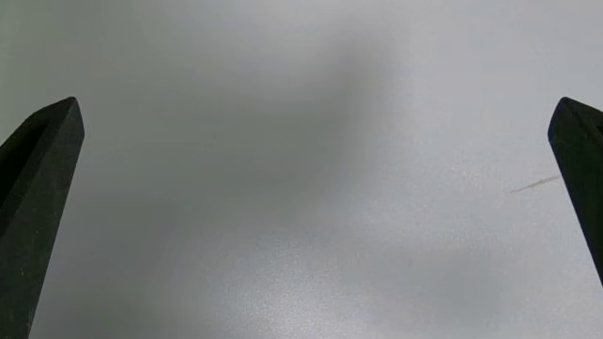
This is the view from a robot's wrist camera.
dist the bench located at column 313, row 329 to pixel column 367, row 142 (cm)? Just the number.

6.6

For the log: distance between pixel column 413, row 318 and pixel column 19, row 147 (cm)? Just the number.

15.6

What's the z-distance of the bench located at column 313, row 329 from the camera (cm)? Just the number.

21.0

camera to pixel column 476, row 220 distance pls
Report lengths in cm. Just the number.

21.8

How far is pixel column 19, row 147 from where the picture was taken (cm)? Just the number.

9.6

